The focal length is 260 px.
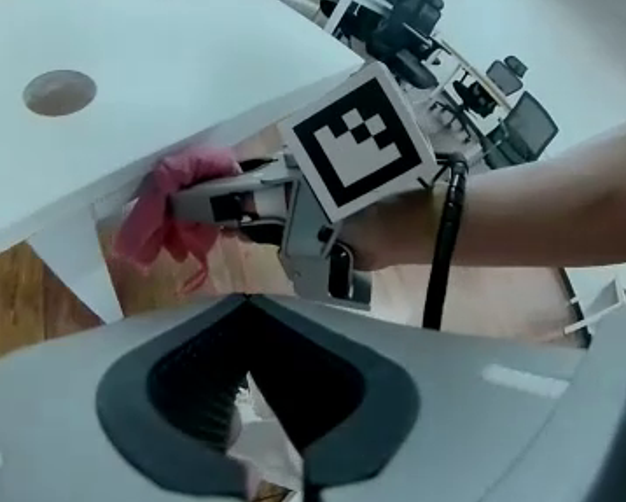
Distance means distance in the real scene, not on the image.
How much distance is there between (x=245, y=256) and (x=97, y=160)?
891 mm

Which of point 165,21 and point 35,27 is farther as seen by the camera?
point 165,21

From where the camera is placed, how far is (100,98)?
0.460 feet

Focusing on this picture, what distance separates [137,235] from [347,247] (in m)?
0.172

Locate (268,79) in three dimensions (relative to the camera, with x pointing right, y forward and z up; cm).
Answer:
(-4.5, 26.1, 19.8)

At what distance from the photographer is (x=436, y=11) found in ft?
8.886

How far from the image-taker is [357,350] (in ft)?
0.259

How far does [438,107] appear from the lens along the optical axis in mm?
3250

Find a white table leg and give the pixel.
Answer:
[67, 268]

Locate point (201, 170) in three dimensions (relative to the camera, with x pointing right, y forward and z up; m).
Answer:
(-0.083, 0.180, 0.058)

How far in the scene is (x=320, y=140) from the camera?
0.133m

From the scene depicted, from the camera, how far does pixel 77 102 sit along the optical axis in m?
0.127

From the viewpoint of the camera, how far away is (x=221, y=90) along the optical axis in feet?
0.707

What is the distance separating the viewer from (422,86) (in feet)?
5.502

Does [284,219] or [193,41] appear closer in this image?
[284,219]

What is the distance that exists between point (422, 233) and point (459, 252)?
1.17 inches

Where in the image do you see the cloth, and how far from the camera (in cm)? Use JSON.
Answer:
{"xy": [156, 219], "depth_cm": 19.3}

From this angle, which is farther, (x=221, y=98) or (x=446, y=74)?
(x=446, y=74)
